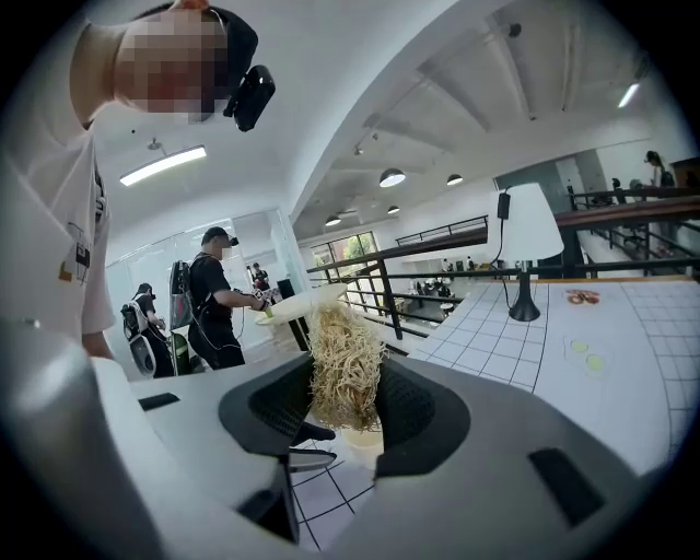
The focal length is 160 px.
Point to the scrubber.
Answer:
[345,366]

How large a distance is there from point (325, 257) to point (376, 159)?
3333 mm

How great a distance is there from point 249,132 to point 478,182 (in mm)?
5937

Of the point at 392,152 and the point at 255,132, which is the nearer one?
the point at 255,132

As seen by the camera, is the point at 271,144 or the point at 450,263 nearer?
the point at 271,144

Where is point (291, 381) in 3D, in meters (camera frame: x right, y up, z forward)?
(-0.025, -0.049, 0.066)

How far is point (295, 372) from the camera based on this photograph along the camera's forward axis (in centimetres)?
7.1

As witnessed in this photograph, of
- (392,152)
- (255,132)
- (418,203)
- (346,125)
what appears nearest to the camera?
(346,125)

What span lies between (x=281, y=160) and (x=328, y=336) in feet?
10.857

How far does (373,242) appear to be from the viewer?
6.269 m

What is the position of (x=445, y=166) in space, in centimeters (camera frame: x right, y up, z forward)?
(329.9, 359.9, 446.0)

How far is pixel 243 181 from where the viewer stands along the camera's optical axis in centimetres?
247.6

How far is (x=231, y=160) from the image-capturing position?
2.176 m

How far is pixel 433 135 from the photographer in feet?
10.320

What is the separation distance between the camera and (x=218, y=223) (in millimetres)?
2377

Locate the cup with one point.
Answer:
[363,443]

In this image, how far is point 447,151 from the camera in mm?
3959

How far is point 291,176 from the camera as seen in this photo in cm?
232.4

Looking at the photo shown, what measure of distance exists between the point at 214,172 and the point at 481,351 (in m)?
3.791
